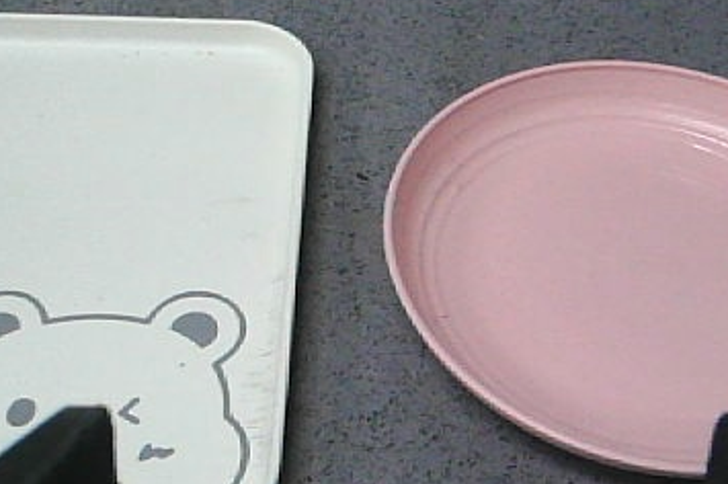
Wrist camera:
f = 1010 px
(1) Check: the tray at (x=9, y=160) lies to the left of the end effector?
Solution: yes
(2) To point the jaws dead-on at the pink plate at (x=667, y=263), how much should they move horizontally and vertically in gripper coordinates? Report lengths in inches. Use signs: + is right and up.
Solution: 3.9, -3.2
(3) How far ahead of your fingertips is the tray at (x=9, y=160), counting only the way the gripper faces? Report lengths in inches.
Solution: 11.8
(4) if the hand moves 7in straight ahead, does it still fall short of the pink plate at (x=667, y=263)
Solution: yes
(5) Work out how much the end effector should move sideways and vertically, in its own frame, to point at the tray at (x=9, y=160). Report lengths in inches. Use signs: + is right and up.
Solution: -6.5, -2.1
